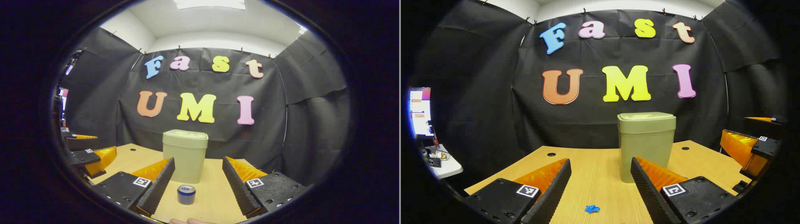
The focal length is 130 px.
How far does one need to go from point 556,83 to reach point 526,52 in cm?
44.6

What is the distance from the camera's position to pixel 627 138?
0.35 metres

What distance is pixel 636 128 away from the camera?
13.58 inches

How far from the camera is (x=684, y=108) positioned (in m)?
0.80

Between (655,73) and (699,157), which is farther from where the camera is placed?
(655,73)

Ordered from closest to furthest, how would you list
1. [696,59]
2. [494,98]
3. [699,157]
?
[699,157], [494,98], [696,59]

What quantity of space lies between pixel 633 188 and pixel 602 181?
0.12m

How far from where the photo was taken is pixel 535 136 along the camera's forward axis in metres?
0.82

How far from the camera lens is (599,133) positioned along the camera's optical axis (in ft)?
2.65

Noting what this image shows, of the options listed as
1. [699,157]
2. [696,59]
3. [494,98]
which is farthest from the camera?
[696,59]

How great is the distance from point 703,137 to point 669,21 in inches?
46.66

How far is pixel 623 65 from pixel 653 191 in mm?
875

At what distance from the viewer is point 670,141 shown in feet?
1.11

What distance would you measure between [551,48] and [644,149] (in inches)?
38.15

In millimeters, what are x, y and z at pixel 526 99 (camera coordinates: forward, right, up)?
(799, -531, 96)

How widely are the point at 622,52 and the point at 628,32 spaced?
0.22m

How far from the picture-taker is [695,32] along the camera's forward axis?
2.269 ft

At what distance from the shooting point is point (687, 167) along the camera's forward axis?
41.4cm

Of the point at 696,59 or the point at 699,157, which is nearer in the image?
the point at 699,157

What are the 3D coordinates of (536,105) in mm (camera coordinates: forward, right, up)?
(804, -448, 47)

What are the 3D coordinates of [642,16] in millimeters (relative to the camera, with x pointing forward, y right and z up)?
(764, 362, 945)

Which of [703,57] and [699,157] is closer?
[699,157]

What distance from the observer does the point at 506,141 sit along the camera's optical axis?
716mm
